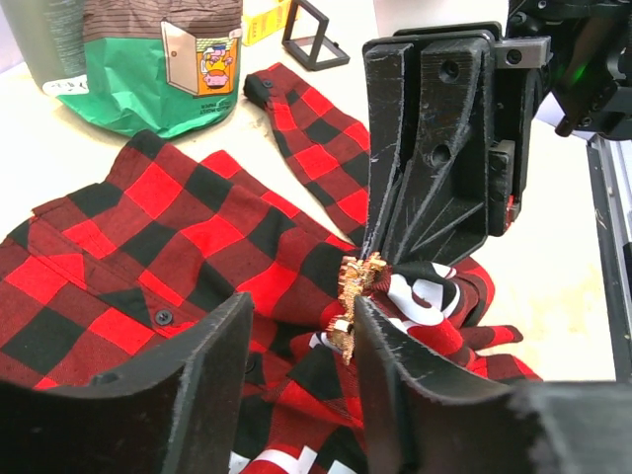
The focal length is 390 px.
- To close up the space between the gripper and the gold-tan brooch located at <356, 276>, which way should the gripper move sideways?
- Right
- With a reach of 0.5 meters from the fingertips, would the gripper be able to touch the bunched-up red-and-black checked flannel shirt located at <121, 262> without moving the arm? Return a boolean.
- True
